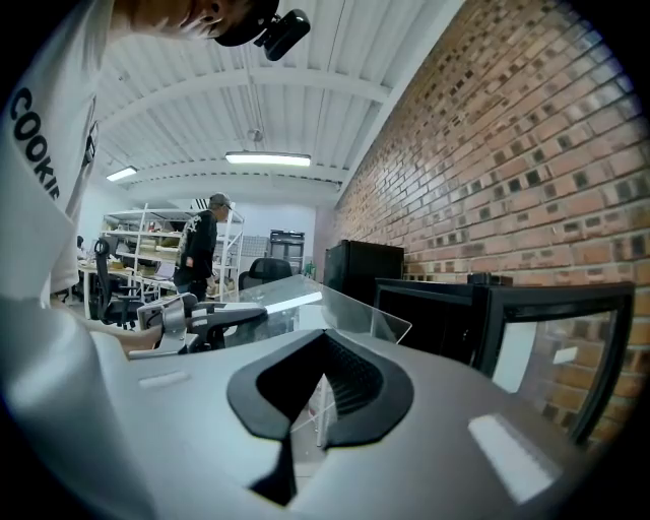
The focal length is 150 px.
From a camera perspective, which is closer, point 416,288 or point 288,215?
point 416,288

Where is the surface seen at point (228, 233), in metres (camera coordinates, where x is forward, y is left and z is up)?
(1.928, 1.379, 0.311)

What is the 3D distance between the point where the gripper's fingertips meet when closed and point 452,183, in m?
0.783

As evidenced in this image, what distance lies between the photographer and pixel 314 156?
2.191 meters

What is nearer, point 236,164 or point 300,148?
point 300,148

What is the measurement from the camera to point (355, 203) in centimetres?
180.2

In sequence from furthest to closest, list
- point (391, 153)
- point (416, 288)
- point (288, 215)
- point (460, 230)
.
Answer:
1. point (288, 215)
2. point (391, 153)
3. point (460, 230)
4. point (416, 288)

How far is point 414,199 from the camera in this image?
78.2 cm

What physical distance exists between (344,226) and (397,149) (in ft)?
4.512

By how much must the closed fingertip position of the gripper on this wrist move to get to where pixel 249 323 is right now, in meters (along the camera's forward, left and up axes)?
(0.081, 0.099, -0.041)

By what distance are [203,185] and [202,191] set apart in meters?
0.131

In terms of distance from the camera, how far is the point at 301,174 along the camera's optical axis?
8.452 ft

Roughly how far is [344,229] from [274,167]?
167.1cm

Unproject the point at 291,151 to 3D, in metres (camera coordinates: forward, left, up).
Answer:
(2.077, 0.529, 1.597)

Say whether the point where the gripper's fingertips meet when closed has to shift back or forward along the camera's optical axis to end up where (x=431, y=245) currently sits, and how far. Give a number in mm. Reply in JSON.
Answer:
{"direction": "forward", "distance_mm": 547}

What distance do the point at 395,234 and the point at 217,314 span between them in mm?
1023

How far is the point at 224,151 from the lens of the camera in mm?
1940

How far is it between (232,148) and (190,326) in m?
2.808

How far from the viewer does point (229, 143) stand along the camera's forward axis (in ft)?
5.853

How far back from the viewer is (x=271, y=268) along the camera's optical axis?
1.130 metres

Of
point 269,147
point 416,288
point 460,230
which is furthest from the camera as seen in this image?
point 269,147

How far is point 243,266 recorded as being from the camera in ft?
10.153

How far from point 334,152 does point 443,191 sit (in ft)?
6.561

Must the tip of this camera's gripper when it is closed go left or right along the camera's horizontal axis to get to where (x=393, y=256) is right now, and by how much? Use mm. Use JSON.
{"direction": "right", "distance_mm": 370}

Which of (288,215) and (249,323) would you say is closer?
(249,323)

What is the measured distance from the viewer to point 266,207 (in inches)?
169.70

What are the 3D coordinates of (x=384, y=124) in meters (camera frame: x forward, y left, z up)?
(1.096, -0.530, 1.194)
